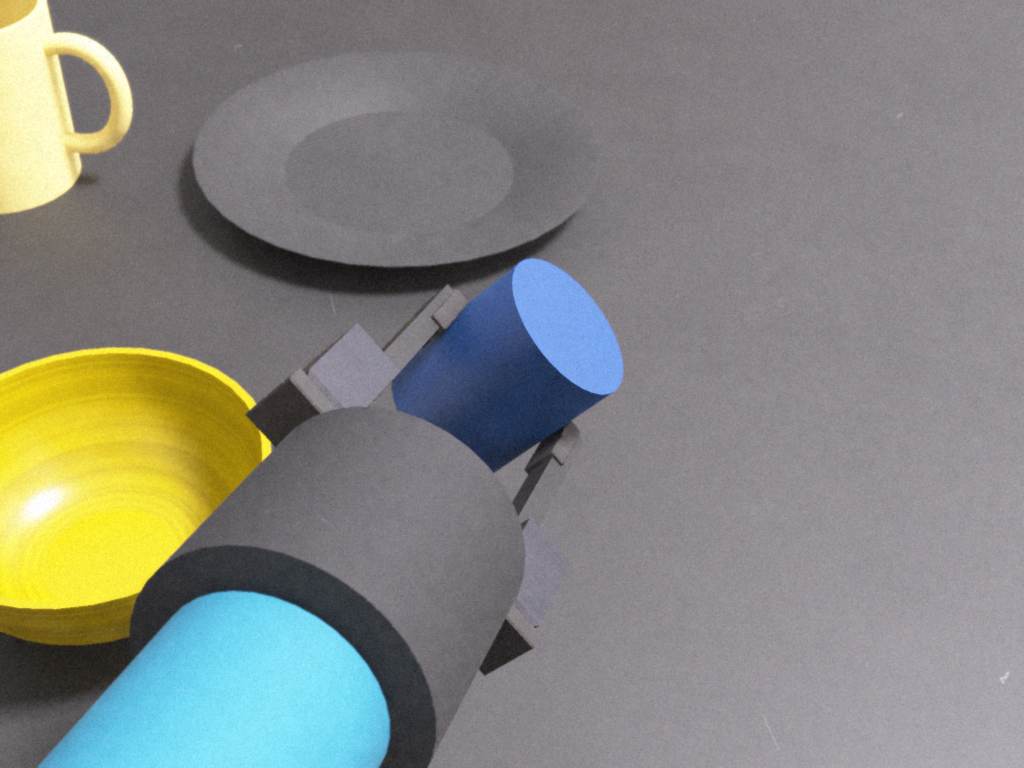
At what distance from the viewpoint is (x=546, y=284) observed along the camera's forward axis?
38.3cm

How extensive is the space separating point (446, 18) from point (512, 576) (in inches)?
23.54

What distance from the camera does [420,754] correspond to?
258mm

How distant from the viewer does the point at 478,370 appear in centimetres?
37.0

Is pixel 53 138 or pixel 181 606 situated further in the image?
pixel 53 138

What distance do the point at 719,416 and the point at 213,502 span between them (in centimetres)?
21.6

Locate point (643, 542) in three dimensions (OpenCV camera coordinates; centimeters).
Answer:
(5.1, 6.2, 49.2)

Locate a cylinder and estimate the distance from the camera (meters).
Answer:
(514, 364), 0.364 meters

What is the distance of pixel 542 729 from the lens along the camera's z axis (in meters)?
0.428

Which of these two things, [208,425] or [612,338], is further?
[208,425]

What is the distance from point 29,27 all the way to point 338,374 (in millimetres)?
373

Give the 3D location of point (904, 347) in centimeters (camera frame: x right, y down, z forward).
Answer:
(18.2, -1.7, 58.8)

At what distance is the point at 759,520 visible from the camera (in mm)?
503

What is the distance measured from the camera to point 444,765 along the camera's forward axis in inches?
16.38

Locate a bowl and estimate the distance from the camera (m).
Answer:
[108,481], 0.494 m

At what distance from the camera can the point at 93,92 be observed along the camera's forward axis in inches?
28.80

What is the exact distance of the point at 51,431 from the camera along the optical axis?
0.487 m

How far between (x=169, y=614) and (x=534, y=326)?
143 mm

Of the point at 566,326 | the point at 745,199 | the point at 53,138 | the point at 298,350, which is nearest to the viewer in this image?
the point at 566,326
